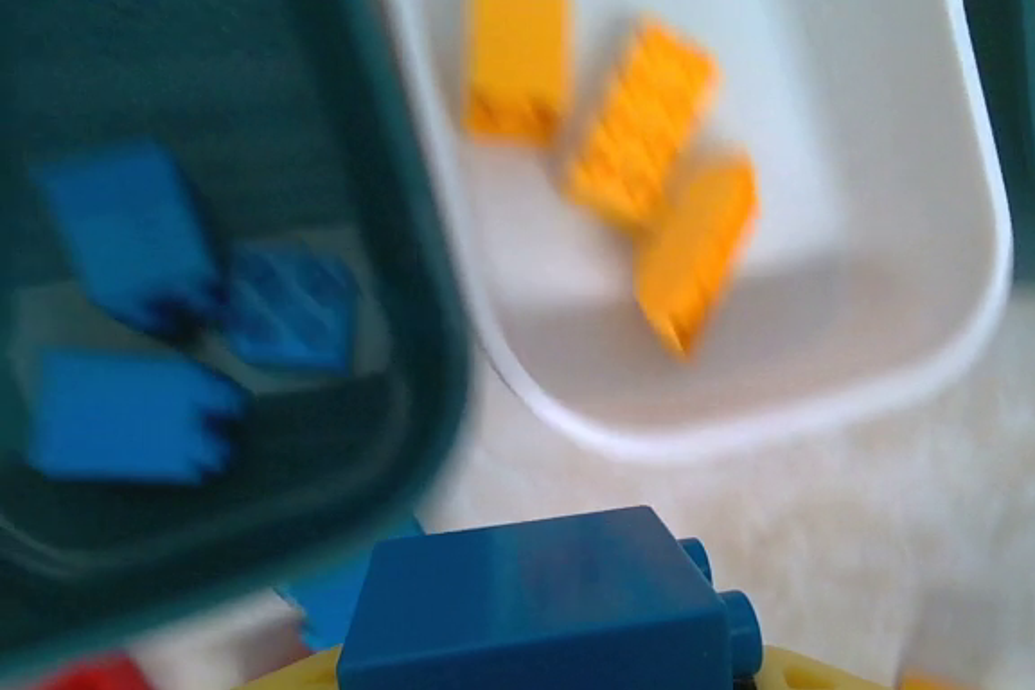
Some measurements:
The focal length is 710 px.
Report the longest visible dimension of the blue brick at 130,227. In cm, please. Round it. Best guess, 5 centimeters.
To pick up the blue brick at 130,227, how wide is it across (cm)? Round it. 3 centimeters
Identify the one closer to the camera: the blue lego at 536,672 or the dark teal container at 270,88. Closer: the blue lego
